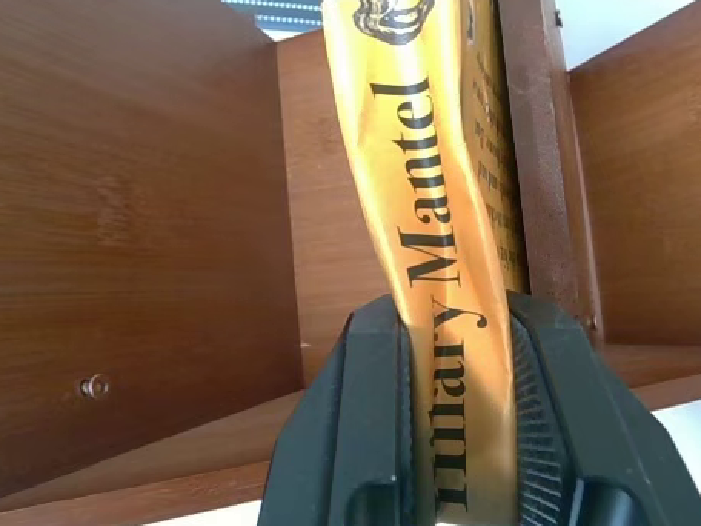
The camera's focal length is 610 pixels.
From where this photo was taken, how far away is pixel (414, 77) (inches)? Leave out the unit.
Answer: 2.9
which is nearer, pixel (392, 34) or pixel (523, 31)
Answer: pixel (392, 34)
When you look at this picture and think about how far things are from the camera, which would you say is nearer, pixel (94, 9) or pixel (698, 503)?
Answer: pixel (698, 503)
Which is nearest the camera out of pixel (36, 308) and pixel (504, 323)?
Answer: pixel (504, 323)
Give the 3D distance separating pixel (36, 308) and pixel (392, 34). I need it in inches. Leave out the unit.
Answer: 5.0
